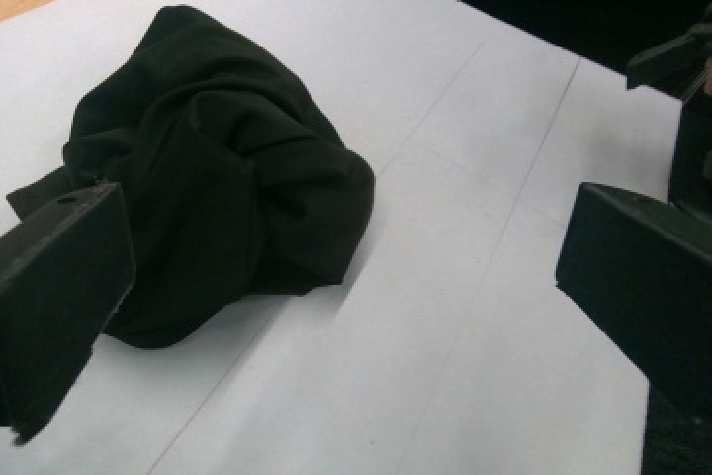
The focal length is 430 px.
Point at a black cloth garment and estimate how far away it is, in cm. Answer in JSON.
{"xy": [202, 129], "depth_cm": 18.4}
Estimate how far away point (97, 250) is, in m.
0.075
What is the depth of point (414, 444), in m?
0.208
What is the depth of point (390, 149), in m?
0.321
